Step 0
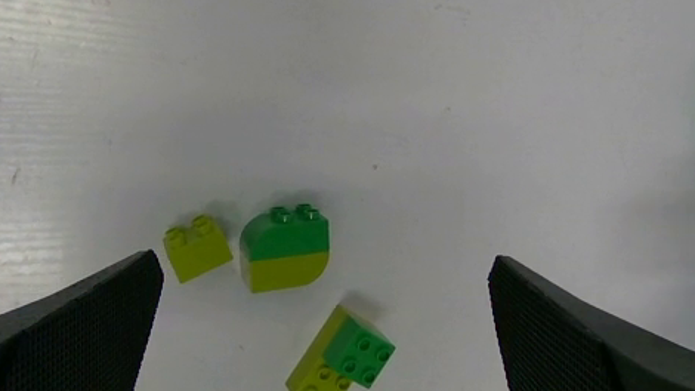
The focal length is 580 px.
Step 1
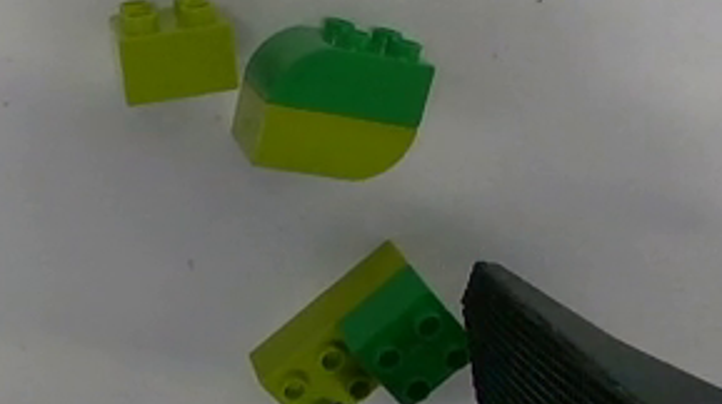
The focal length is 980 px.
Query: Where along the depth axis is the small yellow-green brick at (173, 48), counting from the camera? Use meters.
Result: 0.266 metres.
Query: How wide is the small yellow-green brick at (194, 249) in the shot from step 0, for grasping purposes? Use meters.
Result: Just about 0.031 metres.
